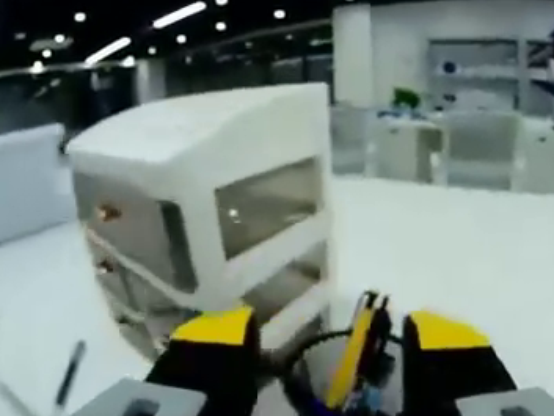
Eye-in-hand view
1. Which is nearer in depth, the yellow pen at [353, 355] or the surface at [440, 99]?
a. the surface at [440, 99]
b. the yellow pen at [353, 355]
b. the yellow pen at [353, 355]
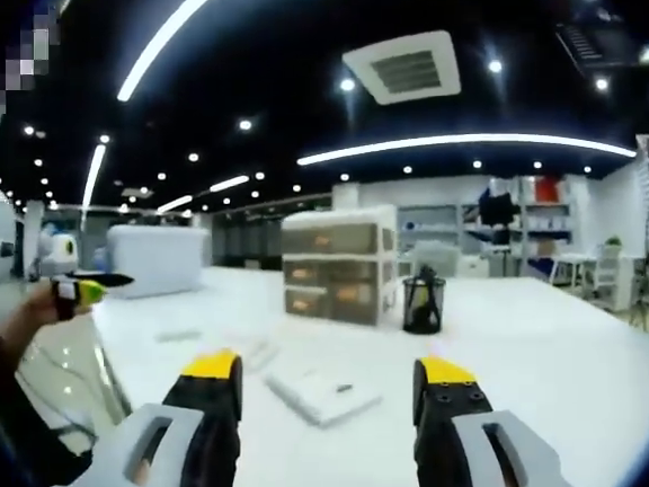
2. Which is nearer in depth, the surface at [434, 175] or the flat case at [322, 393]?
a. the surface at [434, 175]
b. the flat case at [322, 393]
b. the flat case at [322, 393]
